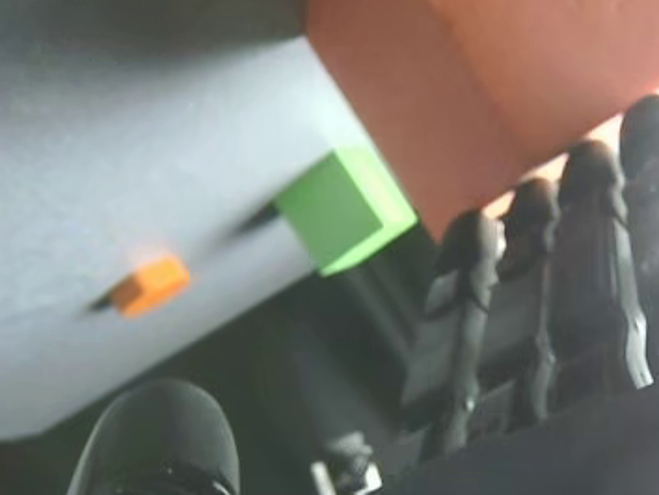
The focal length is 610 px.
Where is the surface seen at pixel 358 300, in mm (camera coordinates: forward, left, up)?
(846, -38, -71)

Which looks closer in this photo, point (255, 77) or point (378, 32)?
point (378, 32)

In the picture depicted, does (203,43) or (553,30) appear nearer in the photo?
(553,30)

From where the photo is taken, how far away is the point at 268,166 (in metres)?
0.40

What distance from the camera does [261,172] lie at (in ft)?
1.33

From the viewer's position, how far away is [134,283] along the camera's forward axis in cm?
44.2

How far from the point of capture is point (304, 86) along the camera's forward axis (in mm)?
325

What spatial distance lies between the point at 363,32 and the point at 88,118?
0.10m

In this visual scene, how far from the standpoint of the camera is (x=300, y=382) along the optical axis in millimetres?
834

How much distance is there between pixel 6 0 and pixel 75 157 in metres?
0.09

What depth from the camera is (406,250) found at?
2.772ft

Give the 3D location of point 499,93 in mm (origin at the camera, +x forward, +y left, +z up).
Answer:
(167, -46, 42)

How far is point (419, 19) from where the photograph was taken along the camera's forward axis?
18.1 centimetres

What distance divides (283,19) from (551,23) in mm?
118

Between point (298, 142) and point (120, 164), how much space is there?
12.5 centimetres

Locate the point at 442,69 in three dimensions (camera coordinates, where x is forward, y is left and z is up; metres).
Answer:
(0.183, -0.033, 0.051)

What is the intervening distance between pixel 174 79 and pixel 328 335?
2.044 ft

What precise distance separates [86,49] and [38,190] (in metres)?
0.08

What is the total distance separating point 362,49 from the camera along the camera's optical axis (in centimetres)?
22.8

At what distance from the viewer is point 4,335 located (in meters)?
0.41
